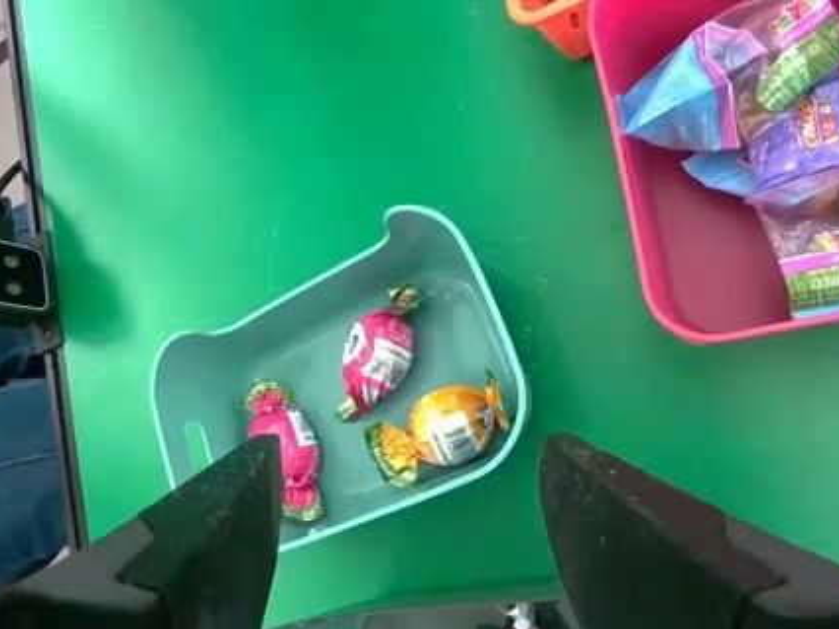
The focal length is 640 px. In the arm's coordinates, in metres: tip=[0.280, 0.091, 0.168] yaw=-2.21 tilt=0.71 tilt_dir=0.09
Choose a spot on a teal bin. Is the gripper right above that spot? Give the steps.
Teal bin: pixel (186, 385)
Spot straight below the gripper: (595, 456)
Error right in the picture ≈ -0.168 m
Error up in the picture ≈ 0.032 m
Picture right, in the arm's axes = (cos(yaw), sin(yaw)) = (cos(-2.21), sin(-2.21)) = (-0.597, -0.803)
Picture up, in the arm's axes = (-sin(yaw), cos(yaw)) = (0.803, -0.597)
Move = error right · picture right + error up · picture up = -0.168 · (-0.597, -0.803) + 0.032 · (0.803, -0.597) = (0.126, 0.116) m
Goal = tip + move = (0.280, 0.091) + (0.126, 0.116) = (0.406, 0.207) m
Distance to move = √(0.126² + 0.116²) = 0.171 m
Lined up (within 0.02 m)? 0.171 ≥ 0.02, so no
